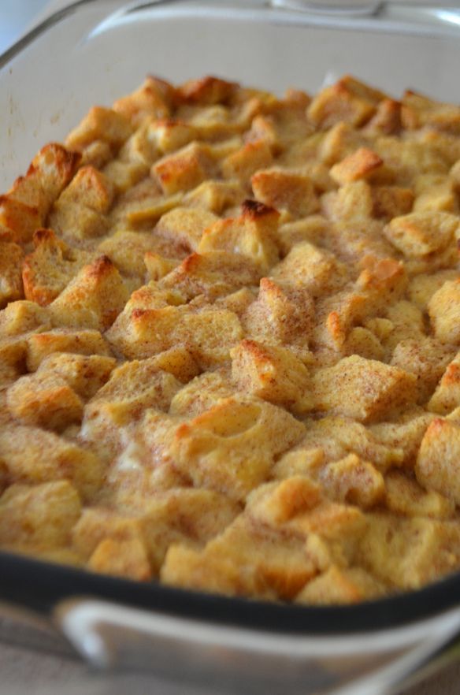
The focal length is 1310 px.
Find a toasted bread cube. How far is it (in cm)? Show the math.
Position in the image: (242, 563)
Edges: (162, 566), (313, 563)
Size in the image = sqrt((313 - 162)^2 + (566 - 563)^2) = 151 px
True size ≈ 4.2 cm
Distance = focal length * true size / size in the image = 1310 * 4.2 / 151 = 36.4 cm
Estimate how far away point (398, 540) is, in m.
0.385
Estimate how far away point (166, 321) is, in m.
0.459
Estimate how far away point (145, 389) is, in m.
0.436
